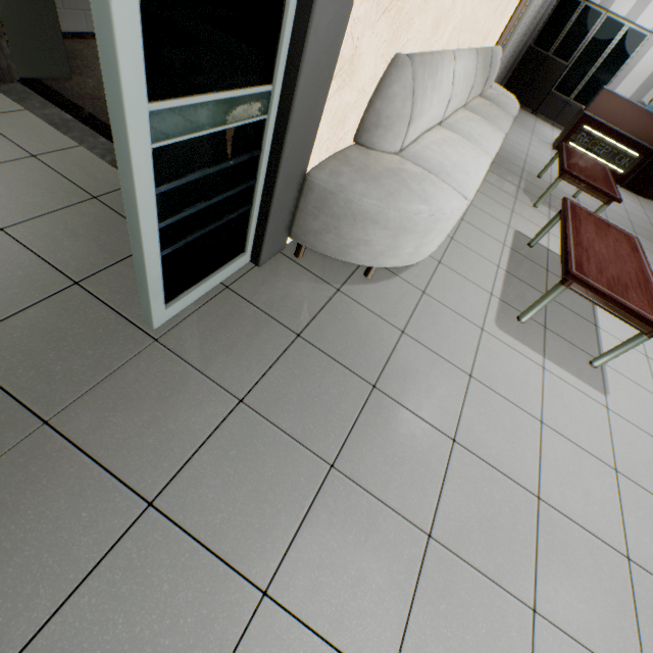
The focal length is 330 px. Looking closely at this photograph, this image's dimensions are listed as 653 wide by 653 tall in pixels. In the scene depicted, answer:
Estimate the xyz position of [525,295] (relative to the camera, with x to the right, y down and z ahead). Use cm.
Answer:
(177, -28, 289)

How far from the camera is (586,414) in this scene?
7.15 feet

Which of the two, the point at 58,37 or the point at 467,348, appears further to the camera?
the point at 58,37

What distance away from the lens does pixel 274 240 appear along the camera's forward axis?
201cm

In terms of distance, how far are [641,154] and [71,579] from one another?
9848mm

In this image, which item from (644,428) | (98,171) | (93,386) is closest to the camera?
(93,386)

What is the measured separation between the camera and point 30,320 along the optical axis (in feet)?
4.63

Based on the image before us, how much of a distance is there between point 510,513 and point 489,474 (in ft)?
0.59

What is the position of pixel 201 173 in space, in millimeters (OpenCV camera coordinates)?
(-483, -589, 1261)

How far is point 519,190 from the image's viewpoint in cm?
466

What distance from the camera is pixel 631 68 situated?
809cm

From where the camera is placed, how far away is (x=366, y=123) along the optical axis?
80.6 inches

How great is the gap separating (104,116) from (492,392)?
344 centimetres

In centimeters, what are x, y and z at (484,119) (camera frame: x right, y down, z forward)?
(184, -241, 381)

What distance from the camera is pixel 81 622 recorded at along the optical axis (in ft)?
3.09

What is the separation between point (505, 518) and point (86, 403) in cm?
191

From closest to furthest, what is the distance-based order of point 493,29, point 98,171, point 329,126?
point 329,126, point 98,171, point 493,29

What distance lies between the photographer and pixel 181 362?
1511mm

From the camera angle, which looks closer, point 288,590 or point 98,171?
point 288,590

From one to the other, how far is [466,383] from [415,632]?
1247 mm

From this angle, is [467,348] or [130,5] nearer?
[130,5]

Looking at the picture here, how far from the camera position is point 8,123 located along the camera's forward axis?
2127 millimetres

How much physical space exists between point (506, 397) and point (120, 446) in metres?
2.07
